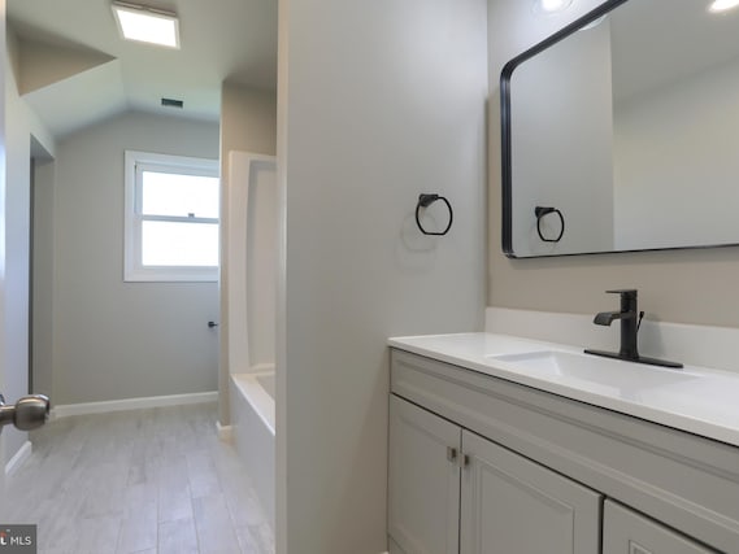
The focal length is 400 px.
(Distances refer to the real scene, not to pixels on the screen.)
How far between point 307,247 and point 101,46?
218 cm

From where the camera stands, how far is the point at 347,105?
4.87ft

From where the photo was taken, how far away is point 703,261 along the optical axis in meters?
1.13

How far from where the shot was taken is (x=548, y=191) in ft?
5.23

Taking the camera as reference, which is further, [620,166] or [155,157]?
[155,157]

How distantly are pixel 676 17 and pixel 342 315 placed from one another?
1.39 metres

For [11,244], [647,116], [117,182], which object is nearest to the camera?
[647,116]

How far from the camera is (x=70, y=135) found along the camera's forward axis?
3261 millimetres

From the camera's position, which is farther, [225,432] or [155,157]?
[155,157]

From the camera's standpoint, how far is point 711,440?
2.21 ft

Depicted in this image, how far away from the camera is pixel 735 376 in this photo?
1.03 m

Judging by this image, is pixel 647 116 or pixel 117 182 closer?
pixel 647 116

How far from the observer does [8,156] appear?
2200 mm

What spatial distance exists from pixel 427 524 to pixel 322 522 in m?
0.39

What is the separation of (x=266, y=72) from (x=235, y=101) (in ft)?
1.15

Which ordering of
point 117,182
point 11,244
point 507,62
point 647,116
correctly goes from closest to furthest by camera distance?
point 647,116 < point 507,62 < point 11,244 < point 117,182

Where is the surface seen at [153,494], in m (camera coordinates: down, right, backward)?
(1.18, -1.16, -2.13)

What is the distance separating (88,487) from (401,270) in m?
2.16

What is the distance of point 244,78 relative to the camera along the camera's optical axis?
2856mm

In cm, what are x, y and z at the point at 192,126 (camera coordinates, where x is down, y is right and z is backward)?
(-142, -167, -375)

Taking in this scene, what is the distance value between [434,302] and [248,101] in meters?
2.26

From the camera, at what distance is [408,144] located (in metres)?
1.60

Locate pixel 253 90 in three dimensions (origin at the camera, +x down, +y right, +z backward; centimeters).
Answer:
(-140, -87, -298)
